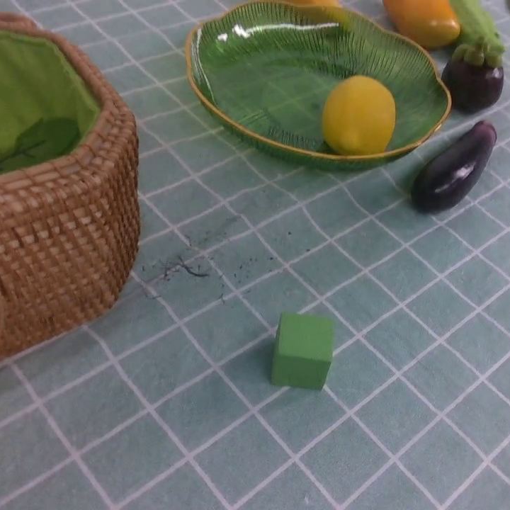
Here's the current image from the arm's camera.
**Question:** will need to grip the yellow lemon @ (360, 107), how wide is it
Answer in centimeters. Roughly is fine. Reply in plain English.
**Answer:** Somewhere near 6 cm.

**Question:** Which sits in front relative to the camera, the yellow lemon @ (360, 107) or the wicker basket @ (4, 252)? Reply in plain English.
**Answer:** The wicker basket, I think.

